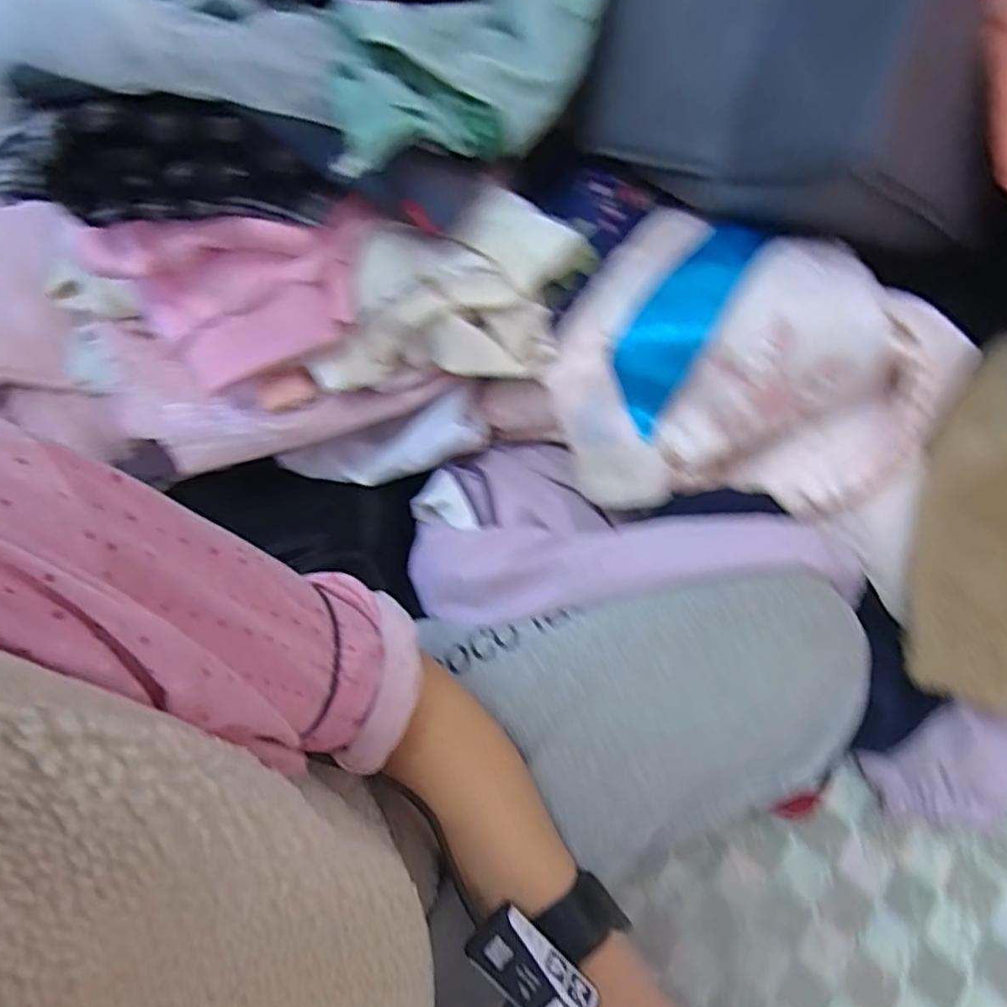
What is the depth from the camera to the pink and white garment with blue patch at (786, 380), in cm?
47.3
